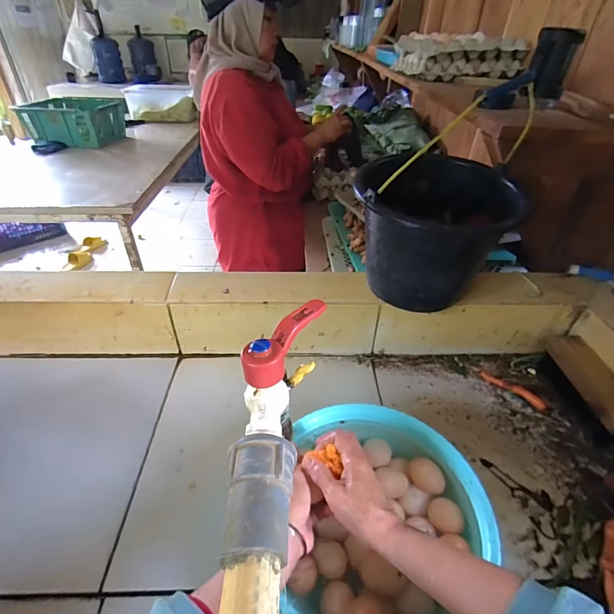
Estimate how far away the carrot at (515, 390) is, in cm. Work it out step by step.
Edges: (479, 371), (547, 409)
Actual span ~ 14.8 cm
Apparent span = sqrt((547 - 479)**2 + (409 - 371)**2) = 78 px
Focal length ~ 370 px
Depth = focal length * actual span / apparent span = 370 * 14.8 / 78 = 70.2 cm
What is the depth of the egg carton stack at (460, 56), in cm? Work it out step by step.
Edges: (395, 54), (529, 54)
Actual span ~ 39.5 cm
Apparent span = 529 - 395 = 134 px
Depth = focal length * actual span / apparent span = 370 * 39.5 / 134 = 109.1 cm
